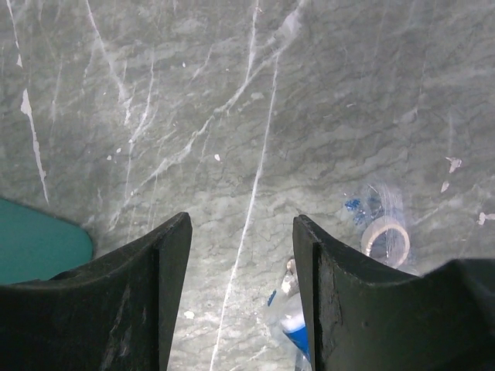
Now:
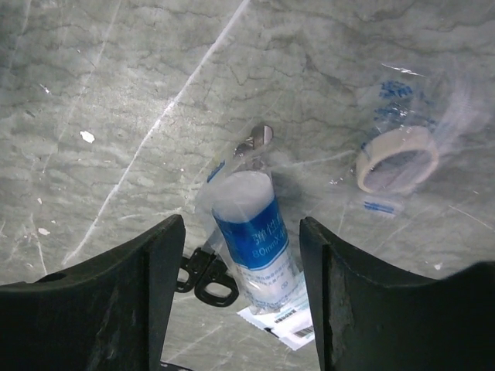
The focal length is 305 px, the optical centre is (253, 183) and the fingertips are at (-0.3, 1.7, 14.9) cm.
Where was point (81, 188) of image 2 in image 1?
[192, 358]
